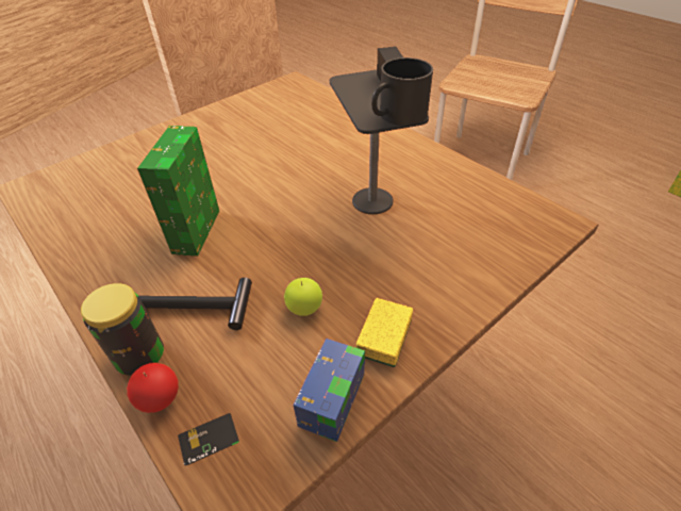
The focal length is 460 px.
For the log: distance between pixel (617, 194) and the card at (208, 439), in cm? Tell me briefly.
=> Just about 224.2cm.
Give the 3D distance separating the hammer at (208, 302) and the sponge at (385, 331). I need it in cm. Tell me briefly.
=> Close to 34.5cm.
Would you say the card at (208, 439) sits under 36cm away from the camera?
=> no
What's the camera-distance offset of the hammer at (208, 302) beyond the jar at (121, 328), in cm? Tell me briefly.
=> About 17.1cm further away.
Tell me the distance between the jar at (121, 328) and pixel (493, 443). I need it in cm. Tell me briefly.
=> About 115.9cm apart.
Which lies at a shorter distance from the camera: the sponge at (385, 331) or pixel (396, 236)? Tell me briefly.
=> It's the sponge at (385, 331).
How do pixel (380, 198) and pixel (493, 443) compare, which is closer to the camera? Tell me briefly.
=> Pixel (380, 198) is in front.
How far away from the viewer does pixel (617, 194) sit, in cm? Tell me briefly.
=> Depth: 224.4cm.
